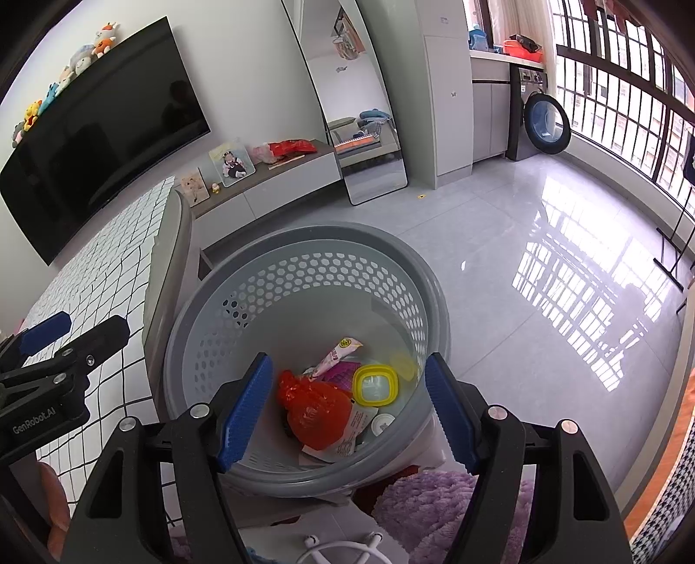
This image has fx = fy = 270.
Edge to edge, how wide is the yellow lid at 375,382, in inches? around 2.9 in
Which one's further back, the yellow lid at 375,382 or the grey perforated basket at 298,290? the yellow lid
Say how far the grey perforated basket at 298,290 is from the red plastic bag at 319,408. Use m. around 0.153 m
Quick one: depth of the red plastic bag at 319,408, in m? around 0.292 m
